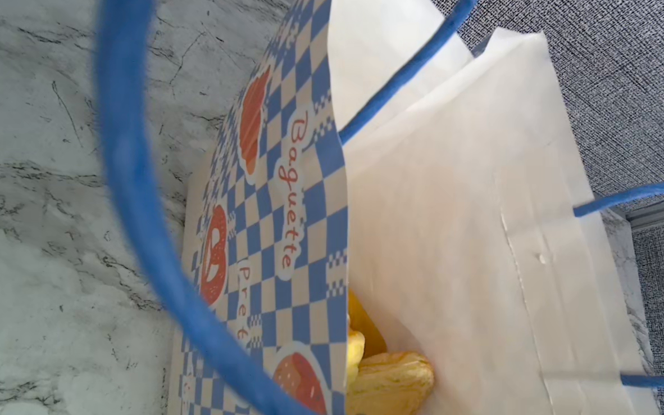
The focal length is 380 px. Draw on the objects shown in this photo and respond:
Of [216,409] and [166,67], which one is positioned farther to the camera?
[166,67]

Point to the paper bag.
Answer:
(430,228)

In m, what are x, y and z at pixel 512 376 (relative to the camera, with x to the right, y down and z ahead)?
(0.093, 0.081, 0.188)

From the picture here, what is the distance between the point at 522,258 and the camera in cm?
18.6

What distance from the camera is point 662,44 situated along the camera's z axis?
20.13 inches

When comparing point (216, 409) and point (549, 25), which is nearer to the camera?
point (216, 409)

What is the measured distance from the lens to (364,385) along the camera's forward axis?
9.61 inches

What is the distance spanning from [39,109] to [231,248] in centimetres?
27.2

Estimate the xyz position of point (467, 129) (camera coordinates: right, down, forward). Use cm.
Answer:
(7.3, -3.9, 20.3)

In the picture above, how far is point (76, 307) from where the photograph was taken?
0.948ft

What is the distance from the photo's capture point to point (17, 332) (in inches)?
10.56

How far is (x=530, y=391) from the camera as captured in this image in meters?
0.180

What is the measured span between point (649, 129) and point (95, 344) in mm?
825

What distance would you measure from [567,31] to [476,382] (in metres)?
0.511

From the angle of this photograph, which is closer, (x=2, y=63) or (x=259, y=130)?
(x=259, y=130)

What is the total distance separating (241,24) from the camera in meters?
0.456

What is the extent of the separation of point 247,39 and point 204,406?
39.3cm

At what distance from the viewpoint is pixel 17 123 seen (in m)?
0.307
